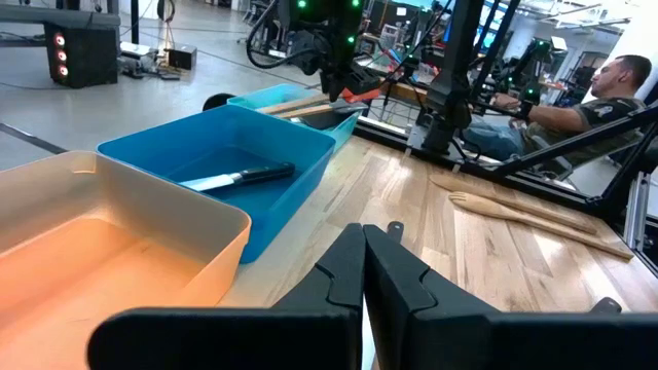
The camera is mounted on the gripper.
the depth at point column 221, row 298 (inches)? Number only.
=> 11.1
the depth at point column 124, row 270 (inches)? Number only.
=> 11.1
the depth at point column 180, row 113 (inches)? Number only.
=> 115.0
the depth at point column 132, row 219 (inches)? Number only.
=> 12.4
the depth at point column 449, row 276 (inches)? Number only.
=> 15.0
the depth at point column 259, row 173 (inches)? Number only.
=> 18.4
